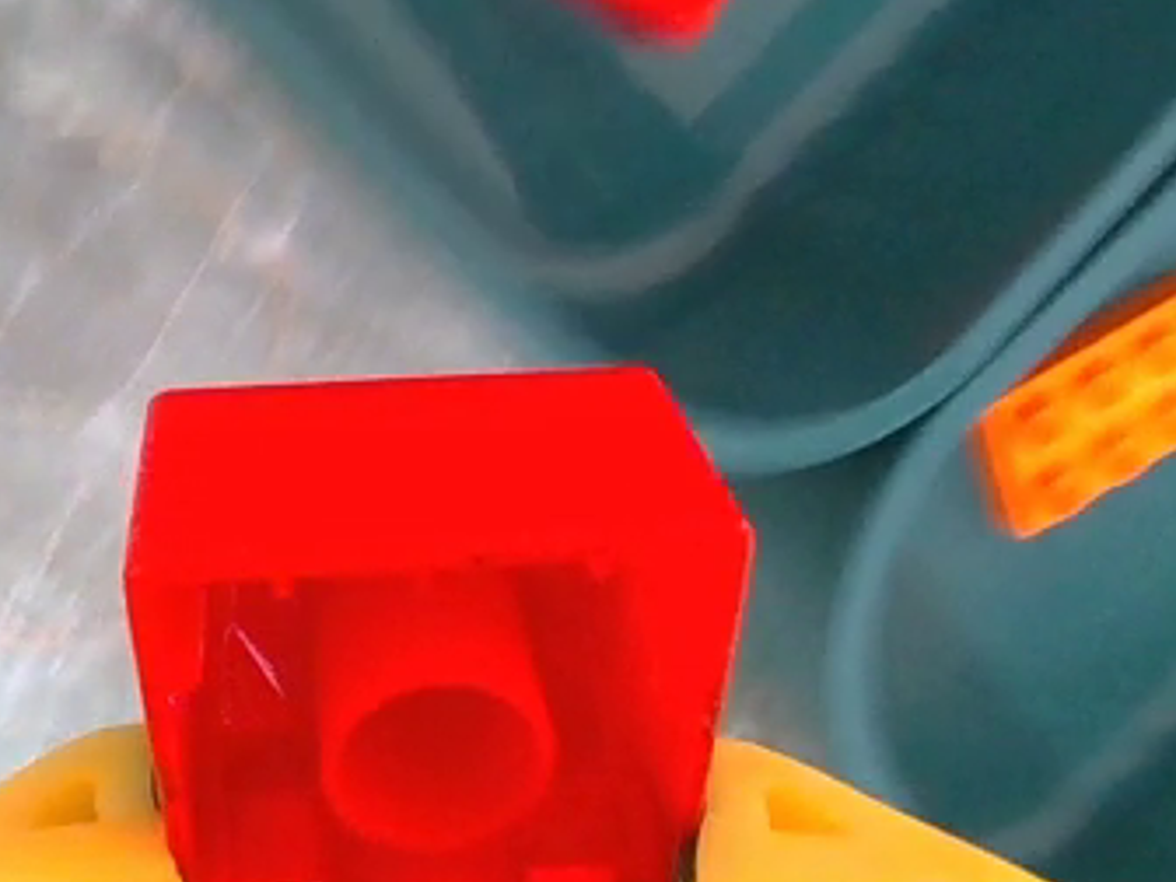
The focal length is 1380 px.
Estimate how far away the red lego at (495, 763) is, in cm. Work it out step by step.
True span ≈ 3.0 cm
Edge pixels: (155, 763), (708, 763)
Span in pixels = 708 − 155 = 553 px
Depth = focal length × true span ÷ span in pixels = 1380 × 3.0 ÷ 553 = 7.5 cm
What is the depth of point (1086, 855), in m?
0.300
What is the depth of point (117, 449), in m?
0.228
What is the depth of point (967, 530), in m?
0.286
